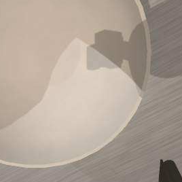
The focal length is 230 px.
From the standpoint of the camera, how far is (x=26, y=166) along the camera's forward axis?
0.673 feet

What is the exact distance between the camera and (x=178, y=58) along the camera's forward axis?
0.232 meters

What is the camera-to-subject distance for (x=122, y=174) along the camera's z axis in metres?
0.278

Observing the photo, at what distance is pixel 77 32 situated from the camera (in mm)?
221

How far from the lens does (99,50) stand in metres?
0.221

